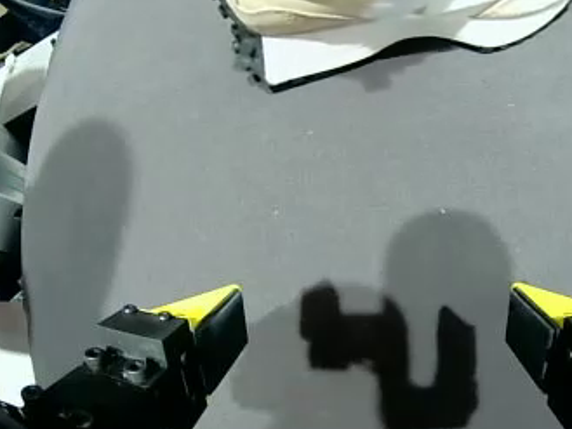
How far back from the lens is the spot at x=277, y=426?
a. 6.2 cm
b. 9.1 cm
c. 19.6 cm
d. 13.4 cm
c. 19.6 cm
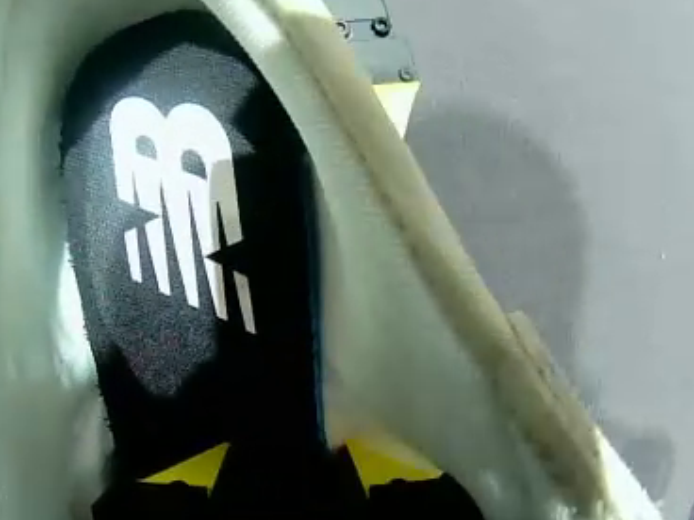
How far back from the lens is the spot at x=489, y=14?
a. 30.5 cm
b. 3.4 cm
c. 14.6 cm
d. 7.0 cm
c. 14.6 cm
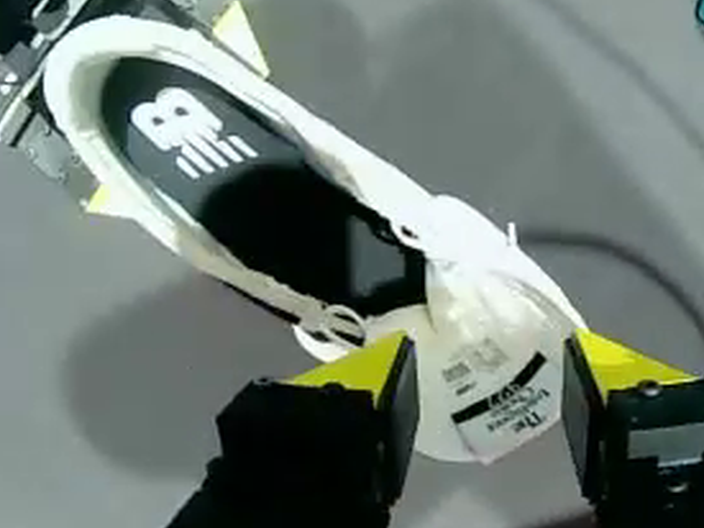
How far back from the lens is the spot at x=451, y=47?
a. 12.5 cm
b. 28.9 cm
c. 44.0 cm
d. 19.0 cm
b. 28.9 cm
